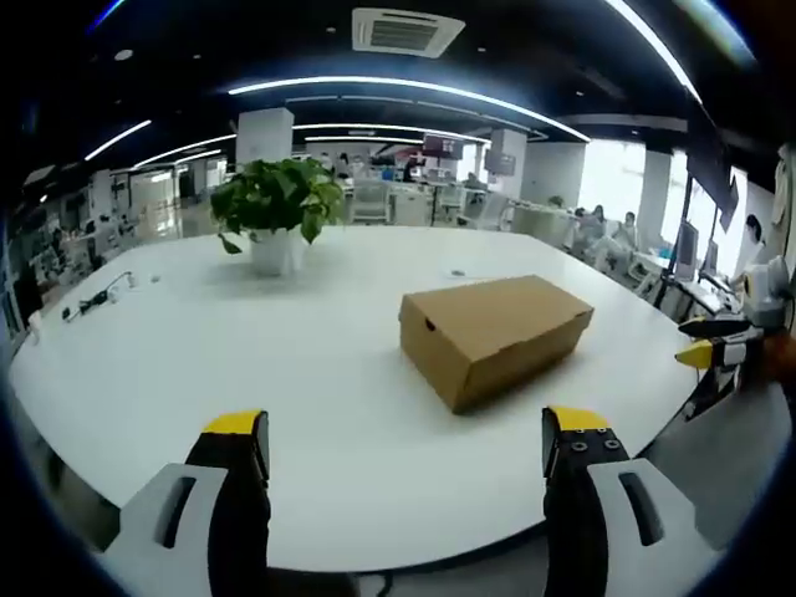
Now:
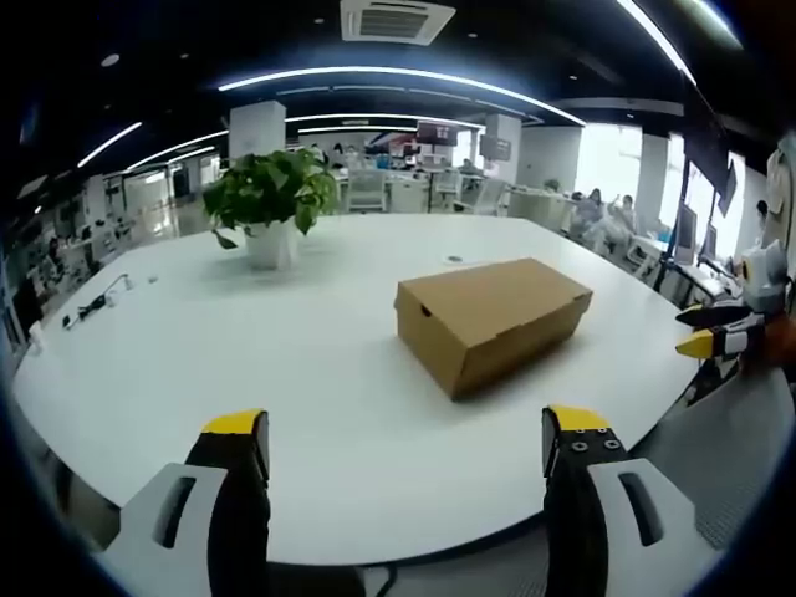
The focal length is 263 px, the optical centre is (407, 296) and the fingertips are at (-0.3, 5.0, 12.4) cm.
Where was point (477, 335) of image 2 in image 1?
[480, 350]
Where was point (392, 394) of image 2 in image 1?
[394, 405]
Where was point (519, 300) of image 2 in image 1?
[521, 316]
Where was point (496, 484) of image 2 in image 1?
[495, 496]
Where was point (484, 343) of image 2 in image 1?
[487, 358]
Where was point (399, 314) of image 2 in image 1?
[403, 326]
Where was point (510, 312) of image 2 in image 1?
[513, 328]
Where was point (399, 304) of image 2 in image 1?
[404, 316]
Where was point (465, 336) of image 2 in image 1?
[469, 350]
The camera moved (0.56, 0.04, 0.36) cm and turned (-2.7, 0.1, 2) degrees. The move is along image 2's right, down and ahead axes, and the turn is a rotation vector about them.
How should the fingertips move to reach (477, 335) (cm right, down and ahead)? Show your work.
Match in image 1: (480, 350)
Lens distortion: small
With the camera's turn undone = (480, 350) rotated by (2.7, -0.1, -2) degrees = (481, 335)
Parallax in x = 481 - 477 = 4 px, too small to triangulate
Depth by eye: about 26.4 cm
Right of the camera: about 7.2 cm
Down from the camera: about 4.1 cm
Offset = (right, down, depth) - fingertips = (7.2, 4.1, 26.4) - (-0.3, 5.0, 12.4) = (7.5, -0.9, 14.0) cm
Would closing now pinch that exact spot? no
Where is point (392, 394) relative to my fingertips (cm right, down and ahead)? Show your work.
Match in image 1: (394, 405)
Lens distortion: small
With the camera's turn undone = (394, 405) rotated by (2.7, -0.1, -2) degrees = (397, 391)
Parallax in x = 397 - 392 = 5 px, too small to triangulate
Depth by eye: about 30.3 cm
Right of the camera: about -1.8 cm
Down from the camera: about 12.0 cm
Offset = (right, down, depth) - fingertips = (-1.8, 12.0, 30.3) - (-0.3, 5.0, 12.4) = (-1.5, 7.0, 17.9) cm
Would closing now pinch that exact spot? no
